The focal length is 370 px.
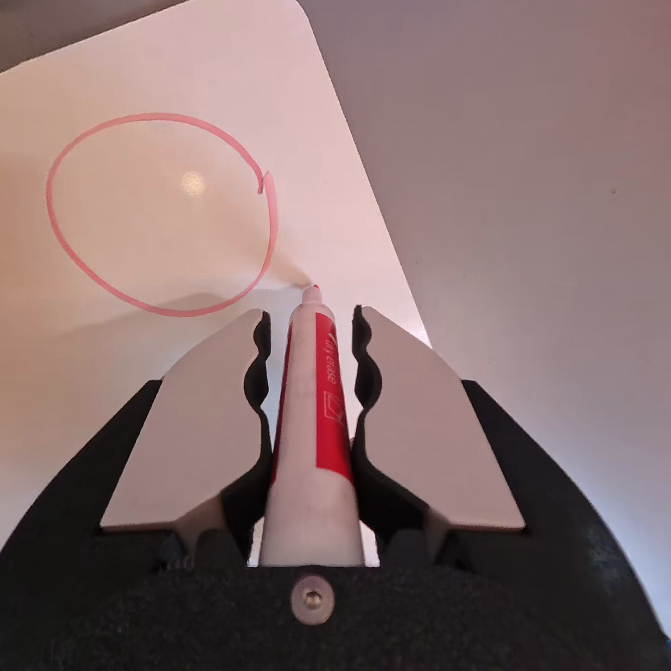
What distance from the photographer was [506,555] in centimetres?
6.0

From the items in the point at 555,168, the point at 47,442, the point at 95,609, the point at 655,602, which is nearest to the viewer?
the point at 95,609

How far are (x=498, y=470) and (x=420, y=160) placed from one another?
14.1cm

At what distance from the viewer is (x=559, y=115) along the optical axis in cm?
17.9

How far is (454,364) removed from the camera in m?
0.185

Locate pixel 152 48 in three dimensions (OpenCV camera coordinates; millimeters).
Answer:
(-71, -111, 141)

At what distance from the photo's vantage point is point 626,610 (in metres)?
0.054

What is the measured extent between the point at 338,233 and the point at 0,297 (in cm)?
14.0

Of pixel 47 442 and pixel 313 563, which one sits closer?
pixel 313 563

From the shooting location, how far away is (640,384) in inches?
8.19

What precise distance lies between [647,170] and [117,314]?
0.838 feet

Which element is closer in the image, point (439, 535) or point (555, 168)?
point (439, 535)

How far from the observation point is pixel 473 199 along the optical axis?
0.176 m

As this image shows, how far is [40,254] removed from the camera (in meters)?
0.142

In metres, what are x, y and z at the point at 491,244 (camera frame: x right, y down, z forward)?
(0.072, -0.043, 0.181)

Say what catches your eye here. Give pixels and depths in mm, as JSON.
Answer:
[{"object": "closed red circle", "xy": [156, 211], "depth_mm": 148}, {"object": "red-and-white marker", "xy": [313, 398], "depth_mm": 89}]

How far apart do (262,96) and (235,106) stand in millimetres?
12

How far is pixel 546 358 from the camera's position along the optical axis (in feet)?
0.639
